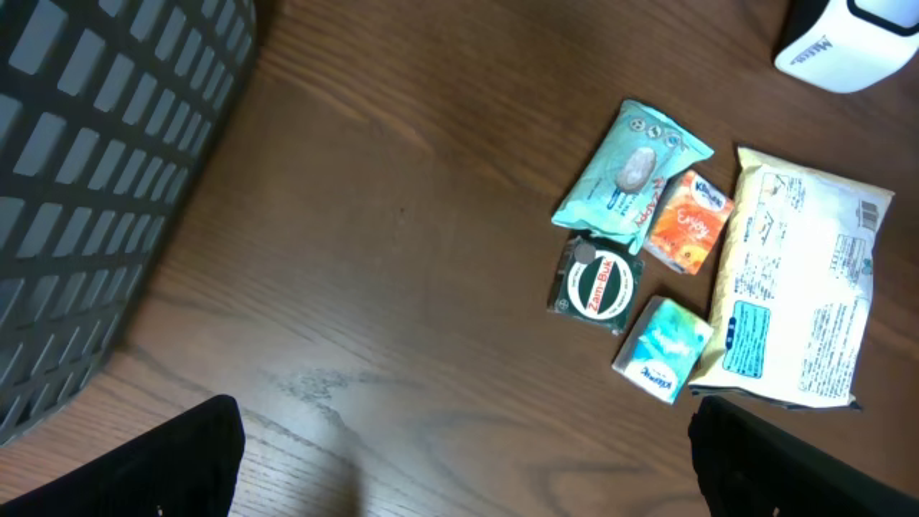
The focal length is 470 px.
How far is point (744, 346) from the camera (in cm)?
38.0
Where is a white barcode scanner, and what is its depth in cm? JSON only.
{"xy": [850, 40], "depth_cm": 37.8}
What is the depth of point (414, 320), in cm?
38.5
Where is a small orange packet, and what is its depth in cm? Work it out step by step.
Position in the image: (694, 214)
Opposite edges: (666, 264), (708, 182)
Apparent span = sqrt((708 - 666)^2 + (264 - 182)^2) = 92 px
Actual span ≈ 7.6 cm
Distance from the camera = focal length * actual span / apparent span = 470 * 7.6 / 92 = 38.8 cm
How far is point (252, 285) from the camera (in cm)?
37.0
